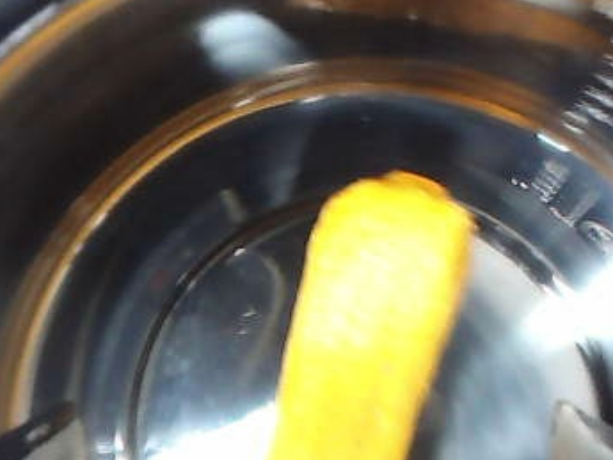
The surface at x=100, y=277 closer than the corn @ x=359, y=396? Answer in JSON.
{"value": false}
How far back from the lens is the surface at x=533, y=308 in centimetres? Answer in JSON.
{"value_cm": 23}
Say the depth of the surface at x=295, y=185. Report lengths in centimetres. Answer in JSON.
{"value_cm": 24}
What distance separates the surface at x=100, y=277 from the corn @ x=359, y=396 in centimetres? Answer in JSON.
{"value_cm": 8}
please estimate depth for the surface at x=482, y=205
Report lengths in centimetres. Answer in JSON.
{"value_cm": 23}
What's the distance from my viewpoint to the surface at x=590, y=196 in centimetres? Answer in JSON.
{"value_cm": 21}
